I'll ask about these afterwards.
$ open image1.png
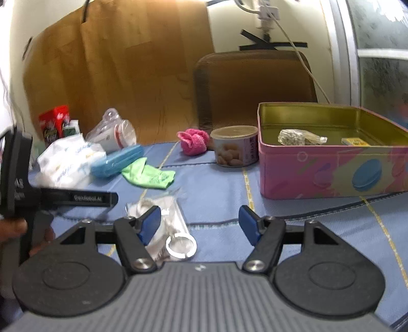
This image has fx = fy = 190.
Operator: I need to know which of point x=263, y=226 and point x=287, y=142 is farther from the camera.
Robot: point x=287, y=142
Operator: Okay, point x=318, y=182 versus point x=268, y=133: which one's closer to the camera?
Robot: point x=318, y=182
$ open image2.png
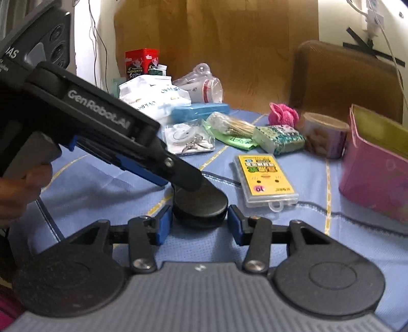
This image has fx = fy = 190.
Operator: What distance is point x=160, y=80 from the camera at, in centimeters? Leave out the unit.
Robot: 36.9
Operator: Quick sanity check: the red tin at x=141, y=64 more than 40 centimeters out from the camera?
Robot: yes
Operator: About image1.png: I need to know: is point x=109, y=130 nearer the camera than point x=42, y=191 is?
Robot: no
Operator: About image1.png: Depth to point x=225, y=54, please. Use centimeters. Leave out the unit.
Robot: 47.8
